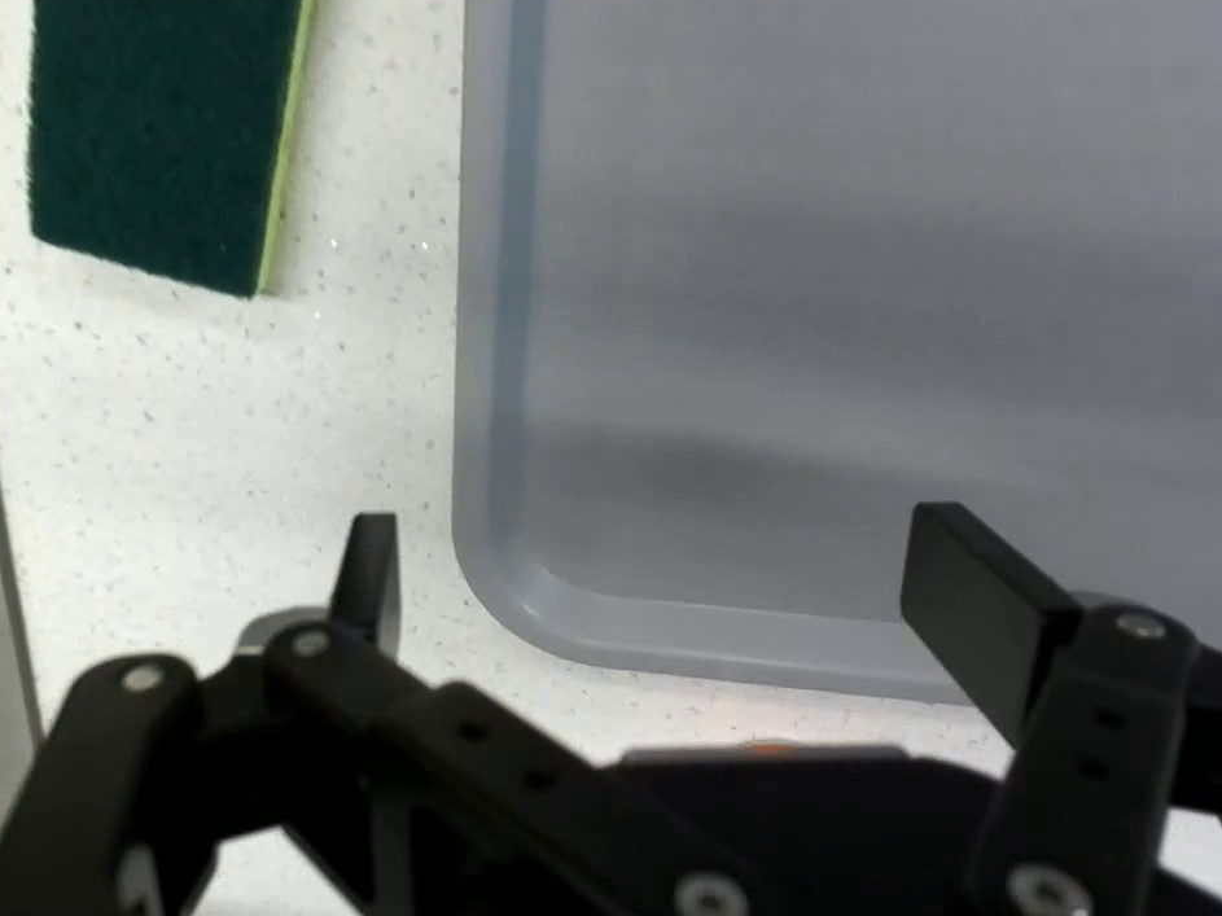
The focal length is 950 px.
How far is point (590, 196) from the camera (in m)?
0.271
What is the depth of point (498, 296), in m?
0.277
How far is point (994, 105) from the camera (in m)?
0.248
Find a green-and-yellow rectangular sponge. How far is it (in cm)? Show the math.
Position in the image: (163, 84)
Opposite edges: (32, 128), (288, 139)
Span in the image = sqrt((288 - 32)**2 + (139 - 128)**2) = 256 px
Physical span ~ 7.3 cm
Depth = focal length * physical span / span in the image = 950 * 7.3 / 256 = 27.1 cm
